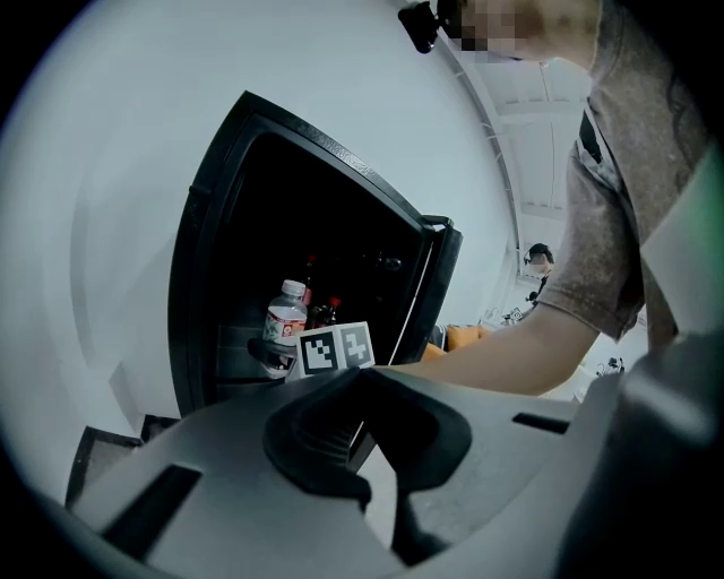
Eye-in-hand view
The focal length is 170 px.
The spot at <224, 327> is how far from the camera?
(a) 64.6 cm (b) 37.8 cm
b
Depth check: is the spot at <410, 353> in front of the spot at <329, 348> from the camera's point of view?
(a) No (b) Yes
a
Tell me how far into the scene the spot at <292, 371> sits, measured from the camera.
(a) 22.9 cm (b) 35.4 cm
a
